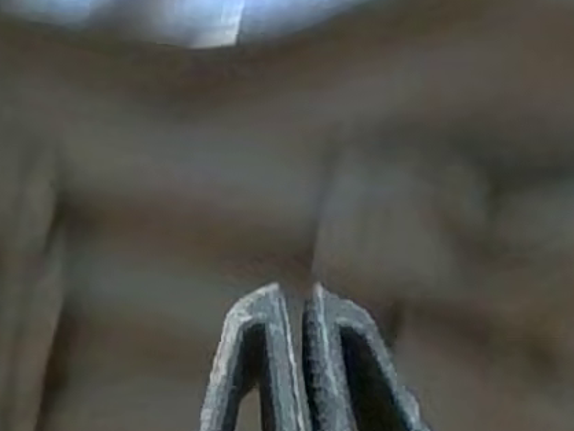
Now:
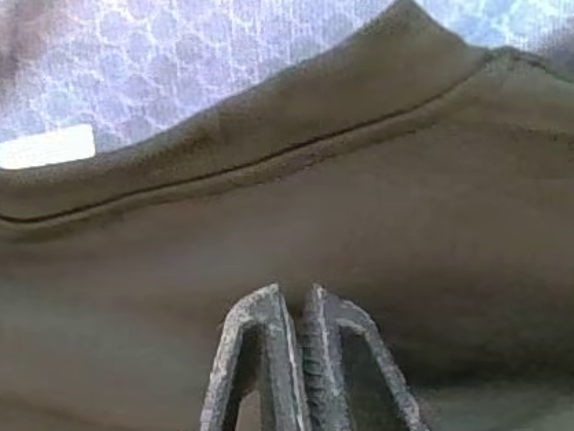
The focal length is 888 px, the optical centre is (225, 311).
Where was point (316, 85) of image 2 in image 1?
out of view
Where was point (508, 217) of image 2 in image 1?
[541, 101]
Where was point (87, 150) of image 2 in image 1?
[236, 44]
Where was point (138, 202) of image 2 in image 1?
[277, 77]
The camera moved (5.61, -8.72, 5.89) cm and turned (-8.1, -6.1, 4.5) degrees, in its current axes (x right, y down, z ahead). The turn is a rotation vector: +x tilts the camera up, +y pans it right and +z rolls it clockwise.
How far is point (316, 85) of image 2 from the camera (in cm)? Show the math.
Same point in image 1: out of view, so can't triangulate
Estimated depth ≈ 17.9 cm
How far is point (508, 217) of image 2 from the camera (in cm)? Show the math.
Same point in image 1: (541, 101)
Lens distortion: small
With the camera's turn undone = (541, 101) rotated by (8.1, 6.1, -4.5) degrees = (646, -81)
Shift in y = -81 - 217 = -298 px
Pixels from centre = -81 - 311 = -392 px
Depth = (focal length · move down - pixels from centre · move ahead) / shift = (888 · (-8.72) - (-392) · 5.89) / (-298) = (-7743.36 - (-2308.88)) / (-298) = -5434.48 / (-298) = 18.2 cm
